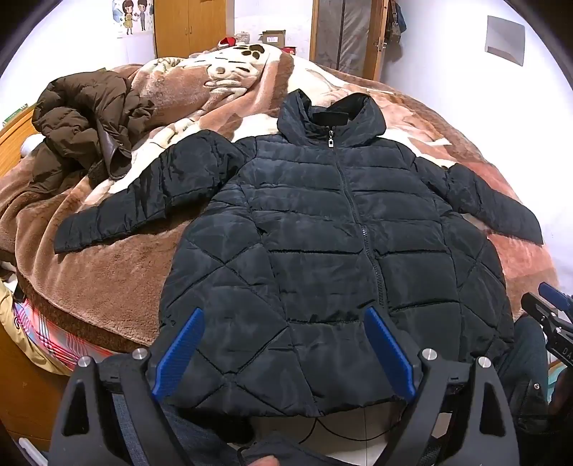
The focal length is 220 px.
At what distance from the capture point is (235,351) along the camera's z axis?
0.17 metres

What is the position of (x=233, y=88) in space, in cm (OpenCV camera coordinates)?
(-16.8, -53.4, 59.3)

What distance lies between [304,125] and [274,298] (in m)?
0.42

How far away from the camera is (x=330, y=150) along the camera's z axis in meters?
0.44

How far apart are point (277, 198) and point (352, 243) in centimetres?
13.0

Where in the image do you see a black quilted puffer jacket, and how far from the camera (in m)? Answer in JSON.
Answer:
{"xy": [322, 233], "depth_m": 0.280}

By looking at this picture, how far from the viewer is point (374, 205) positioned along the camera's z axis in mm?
333

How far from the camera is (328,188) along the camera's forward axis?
35.9 centimetres

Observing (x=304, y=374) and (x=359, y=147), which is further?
(x=359, y=147)

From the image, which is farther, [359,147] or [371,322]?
[359,147]

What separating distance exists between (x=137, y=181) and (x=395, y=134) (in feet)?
2.40

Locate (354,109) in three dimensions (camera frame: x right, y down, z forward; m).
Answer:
(0.189, -0.361, 0.481)

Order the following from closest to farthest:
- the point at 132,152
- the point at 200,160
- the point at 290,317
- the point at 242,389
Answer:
the point at 242,389 → the point at 290,317 → the point at 200,160 → the point at 132,152

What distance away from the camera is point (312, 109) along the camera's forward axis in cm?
54.2

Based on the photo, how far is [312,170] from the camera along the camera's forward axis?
0.38 m

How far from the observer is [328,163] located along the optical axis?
1.337 ft

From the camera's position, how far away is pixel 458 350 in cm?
17.2

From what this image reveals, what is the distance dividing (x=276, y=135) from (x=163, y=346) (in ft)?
1.63
